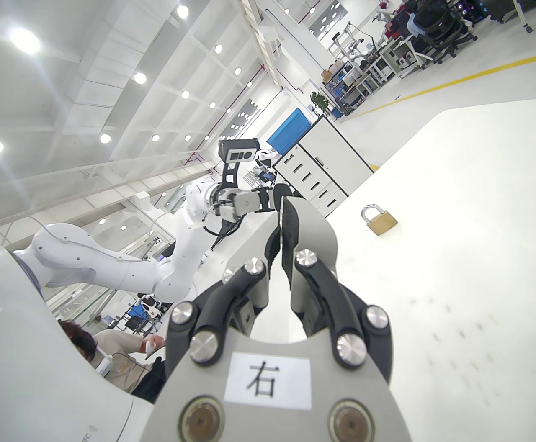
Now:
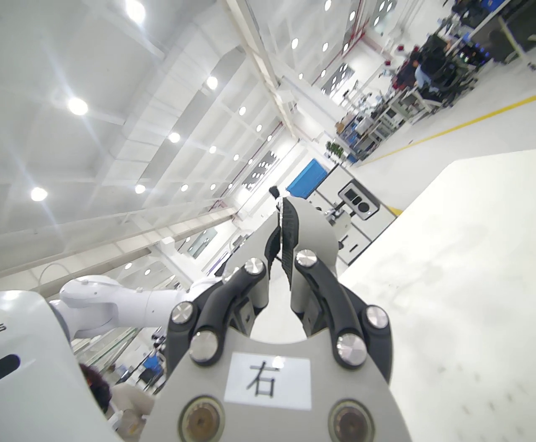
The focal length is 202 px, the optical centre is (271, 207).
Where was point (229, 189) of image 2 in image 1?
[205, 141]
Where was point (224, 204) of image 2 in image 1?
[200, 157]
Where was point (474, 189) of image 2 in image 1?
[460, 140]
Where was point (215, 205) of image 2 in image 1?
[191, 158]
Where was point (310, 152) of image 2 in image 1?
[293, 103]
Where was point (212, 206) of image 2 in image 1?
[188, 159]
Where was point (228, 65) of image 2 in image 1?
out of view
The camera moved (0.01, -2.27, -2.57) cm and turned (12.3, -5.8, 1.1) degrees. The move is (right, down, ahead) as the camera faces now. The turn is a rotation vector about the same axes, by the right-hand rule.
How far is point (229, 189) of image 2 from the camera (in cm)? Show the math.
Match in image 1: (205, 141)
Lens distortion: small
With the camera's turn undone = (205, 141) rotated by (-12.3, 5.8, -1.1) degrees = (229, 189)
Shift in x = 229 - 229 = 0 px, too small to triangulate
Depth by eye ≈ 653.6 cm
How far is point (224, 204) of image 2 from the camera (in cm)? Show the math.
Match in image 1: (200, 157)
Lens distortion: small
With the camera's turn undone = (200, 157) rotated by (-12.3, 5.8, -1.1) degrees = (223, 203)
Shift in x = 223 - 224 = -1 px, too small to triangulate
Depth by eye ≈ 656.0 cm
